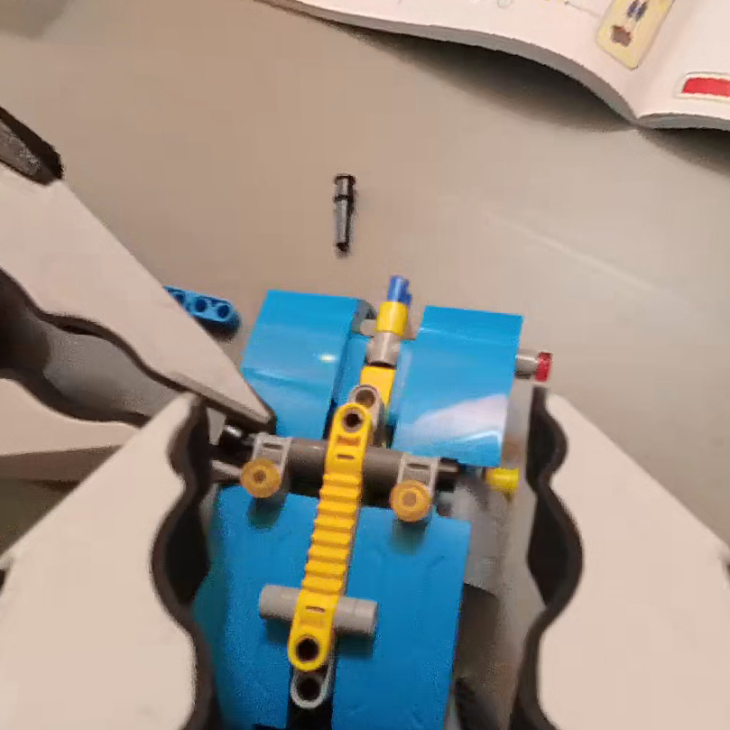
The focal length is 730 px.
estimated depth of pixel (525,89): 25.7 cm
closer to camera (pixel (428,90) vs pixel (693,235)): pixel (693,235)
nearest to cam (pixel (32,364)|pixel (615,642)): pixel (615,642)
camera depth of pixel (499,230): 23.9 cm
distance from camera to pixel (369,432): 15.5 cm
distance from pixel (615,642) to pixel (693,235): 18.2 cm
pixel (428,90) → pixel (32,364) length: 16.2 cm
